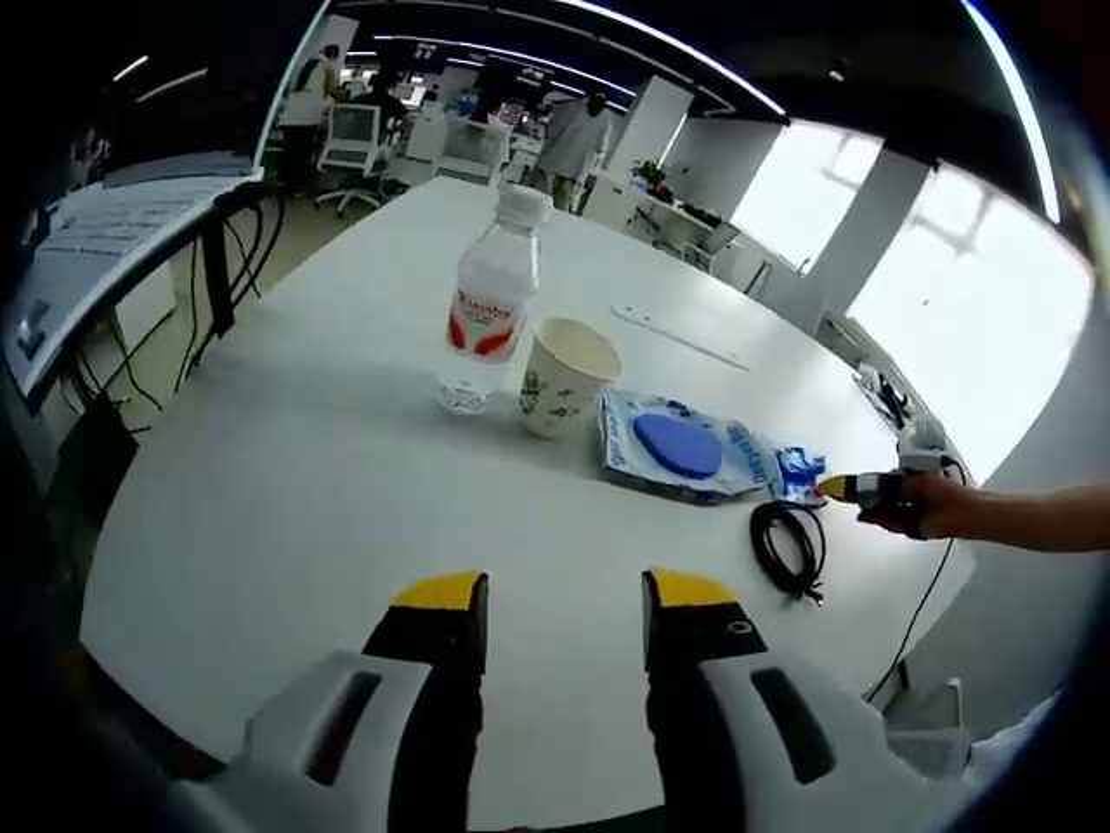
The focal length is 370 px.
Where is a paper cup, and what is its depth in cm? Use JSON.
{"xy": [561, 380], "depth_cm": 25.9}
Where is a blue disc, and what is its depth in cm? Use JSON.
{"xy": [684, 446], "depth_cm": 35.3}
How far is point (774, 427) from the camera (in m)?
0.502
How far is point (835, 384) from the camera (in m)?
0.926
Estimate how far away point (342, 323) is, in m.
0.307
